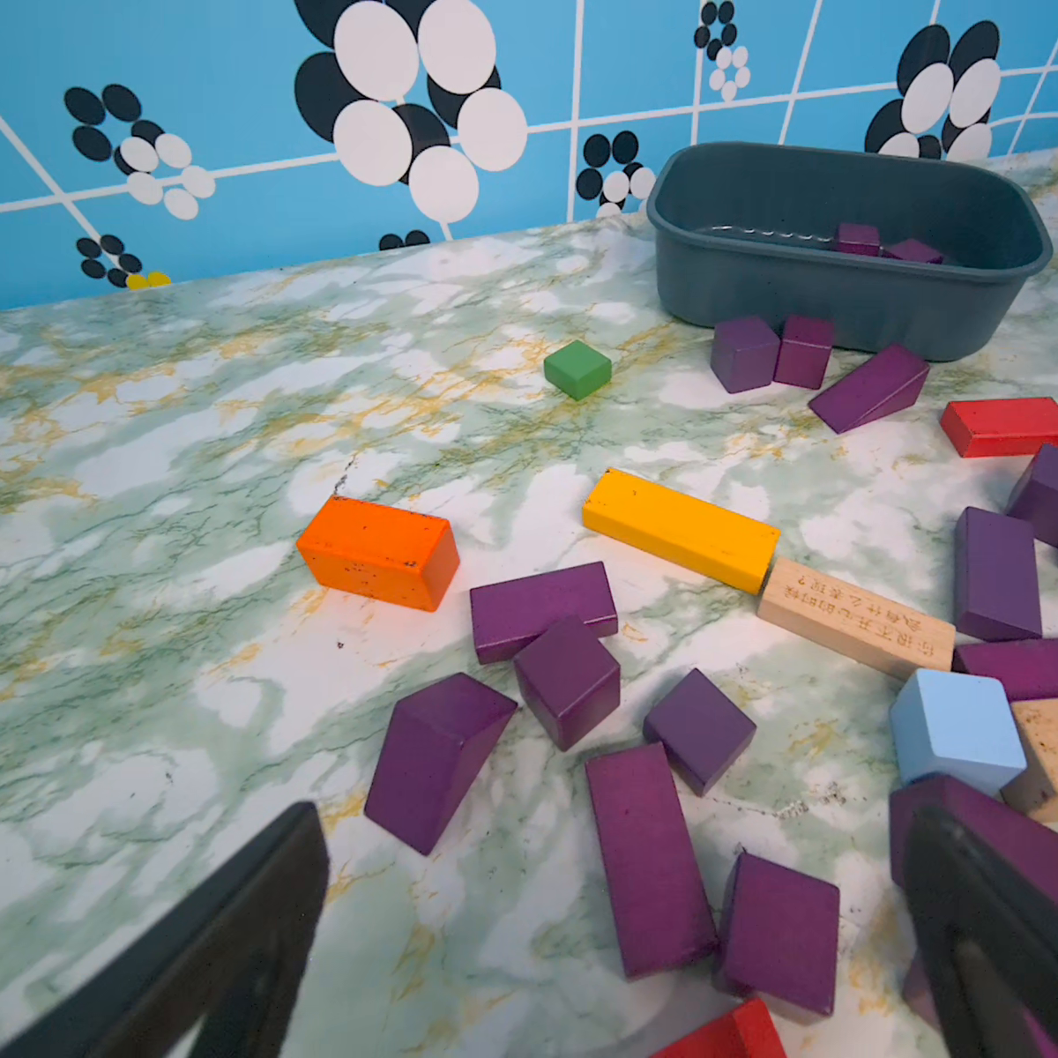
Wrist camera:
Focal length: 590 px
Comparing the purple cube at 446,725 and the yellow bar at 675,526, the smaller distance from the camera belongs to the purple cube.
Side to side, the width of the yellow bar at 675,526 is about 3.2 cm.
The orange block at 382,553 has a depth from the camera of 25.1 cm.
